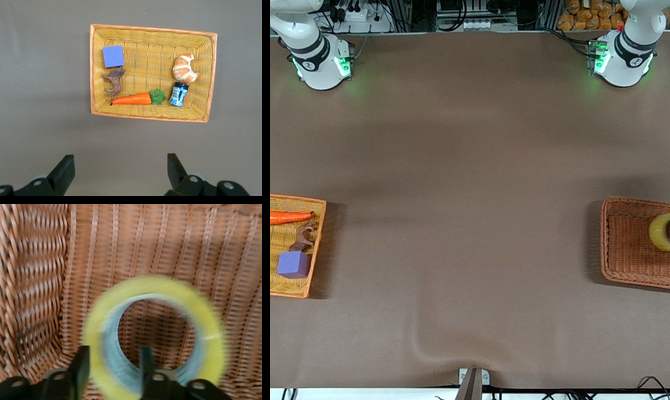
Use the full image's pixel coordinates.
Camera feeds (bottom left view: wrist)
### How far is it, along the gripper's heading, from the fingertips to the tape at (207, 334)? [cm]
1.1 centimeters

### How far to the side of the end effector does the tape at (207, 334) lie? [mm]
Right by 70 millimeters

